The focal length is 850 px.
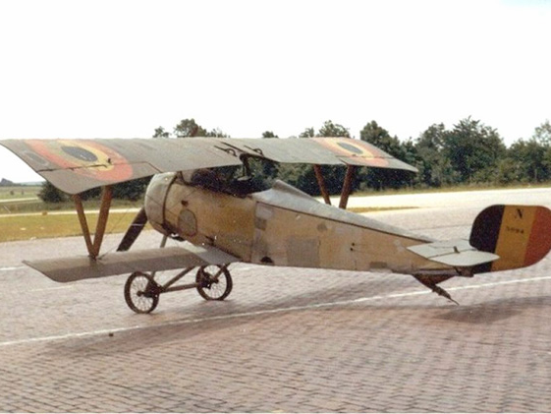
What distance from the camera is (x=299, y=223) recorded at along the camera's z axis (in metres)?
14.0

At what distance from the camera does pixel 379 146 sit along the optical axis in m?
32.1

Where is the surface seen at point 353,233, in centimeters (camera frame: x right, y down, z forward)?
(123, 42, 1349)

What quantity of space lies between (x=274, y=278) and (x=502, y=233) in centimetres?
775

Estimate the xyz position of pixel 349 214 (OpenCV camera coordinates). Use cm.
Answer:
(120, 13, 1380)

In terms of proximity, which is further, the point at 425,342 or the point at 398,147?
the point at 398,147

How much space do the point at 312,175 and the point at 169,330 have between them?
60.1 ft

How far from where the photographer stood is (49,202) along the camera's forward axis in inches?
2192

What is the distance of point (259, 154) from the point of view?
1478cm

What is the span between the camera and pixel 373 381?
30.7ft

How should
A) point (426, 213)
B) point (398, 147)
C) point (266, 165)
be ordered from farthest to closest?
1. point (426, 213)
2. point (398, 147)
3. point (266, 165)

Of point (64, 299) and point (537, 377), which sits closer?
point (537, 377)

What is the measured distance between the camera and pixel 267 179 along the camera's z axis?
14.9 metres

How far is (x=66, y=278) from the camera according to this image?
12760 mm

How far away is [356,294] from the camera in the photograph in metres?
16.1

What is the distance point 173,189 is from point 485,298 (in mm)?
5863

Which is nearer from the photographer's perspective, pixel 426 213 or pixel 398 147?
pixel 398 147

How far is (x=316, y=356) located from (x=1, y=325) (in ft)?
21.8

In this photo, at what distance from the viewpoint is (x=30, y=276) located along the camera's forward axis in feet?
73.4

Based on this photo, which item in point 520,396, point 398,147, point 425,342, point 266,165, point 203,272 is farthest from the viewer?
point 398,147

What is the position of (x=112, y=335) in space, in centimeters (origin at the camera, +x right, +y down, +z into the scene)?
(-249, 196, 1294)

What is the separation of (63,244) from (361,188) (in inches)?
556

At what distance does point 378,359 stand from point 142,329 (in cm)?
452
